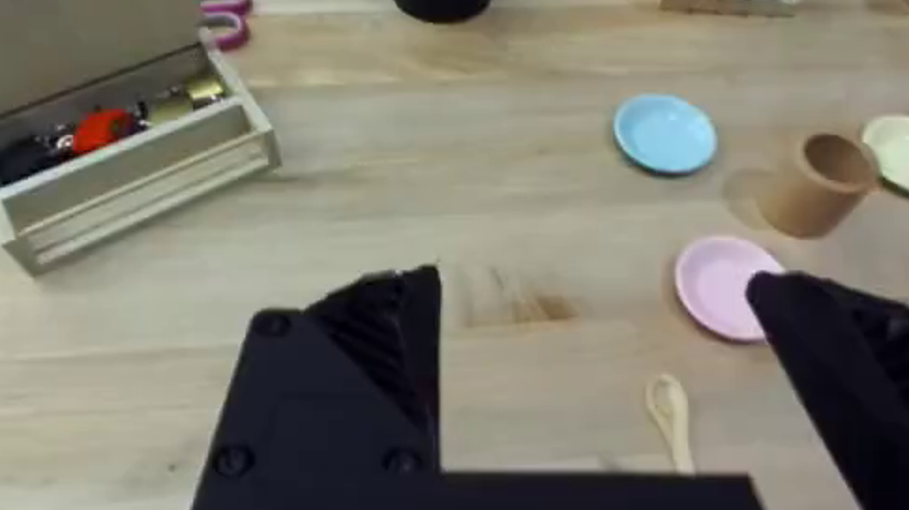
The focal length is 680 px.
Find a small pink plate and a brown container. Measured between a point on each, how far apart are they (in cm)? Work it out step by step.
Small pink plate: at (720, 261), depth ≈ 47.6 cm
Brown container: at (825, 179), depth ≈ 45.3 cm
Difference in the image plane ≈ 8.2 cm
Depth difference = 47.6 - 45.3 = 2.3 cm
Total distance = √(difference in the image plane² + depth difference²) = √(8.2² + 2.3²) = 8.5 cm
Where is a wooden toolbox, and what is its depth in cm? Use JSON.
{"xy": [79, 38], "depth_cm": 47.0}
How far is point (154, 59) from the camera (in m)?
0.509
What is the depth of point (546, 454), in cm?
40.7
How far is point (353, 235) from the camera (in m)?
0.484
